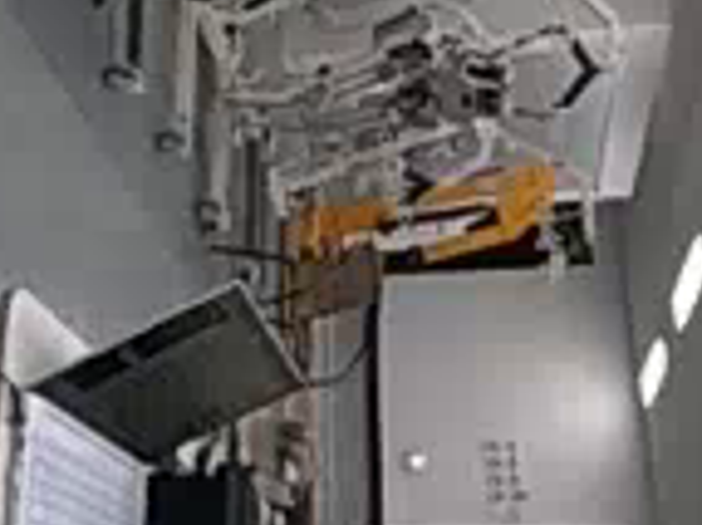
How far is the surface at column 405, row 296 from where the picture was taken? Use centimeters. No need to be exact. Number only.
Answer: 721
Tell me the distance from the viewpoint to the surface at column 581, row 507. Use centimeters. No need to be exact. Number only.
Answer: 676
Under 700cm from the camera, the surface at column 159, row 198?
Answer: yes
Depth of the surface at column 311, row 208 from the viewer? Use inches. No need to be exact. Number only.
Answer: 244
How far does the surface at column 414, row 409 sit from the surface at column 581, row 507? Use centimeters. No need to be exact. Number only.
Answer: 119
